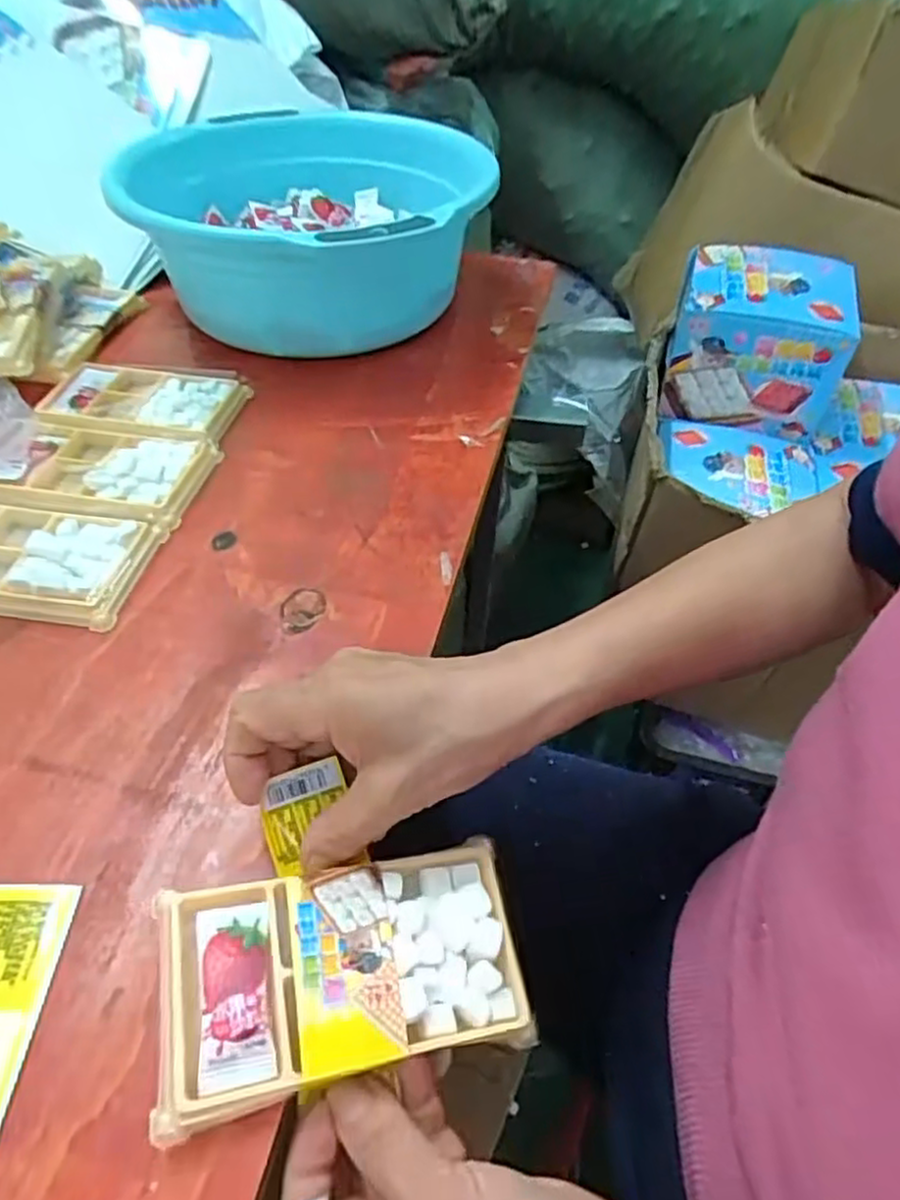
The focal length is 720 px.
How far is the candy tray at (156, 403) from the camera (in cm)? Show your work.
Edge pixels: (45, 396), (242, 409)
True span ≈ 14.0 cm
Span in the image = √((242 − 45)² + (409 − 396)²) = 197 px
Depth = focal length × true span / span in the image = 720 × 14.0 / 197 = 51.2 cm
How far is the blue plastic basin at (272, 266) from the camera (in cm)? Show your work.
Edge pixels: (101, 191), (497, 191)
True span ≈ 33.1 cm
Span in the image = 497 − 101 = 396 px
Depth = focal length × true span / span in the image = 720 × 33.1 / 396 = 60.2 cm
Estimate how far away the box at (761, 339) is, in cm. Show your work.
Edge pixels: (667, 339), (861, 339)
True span ≈ 20.7 cm
Span in the image = 861 − 667 = 194 px
Depth = focal length × true span / span in the image = 720 × 20.7 / 194 = 76.8 cm
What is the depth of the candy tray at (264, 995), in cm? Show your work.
Edge pixels: (158, 1044), (518, 958)
True span ≈ 14.0 cm
Span in the image = √((518 − 158)² + (1044 − 958)²) = 370 px
Depth = focal length × true span / span in the image = 720 × 14.0 / 370 = 27.2 cm
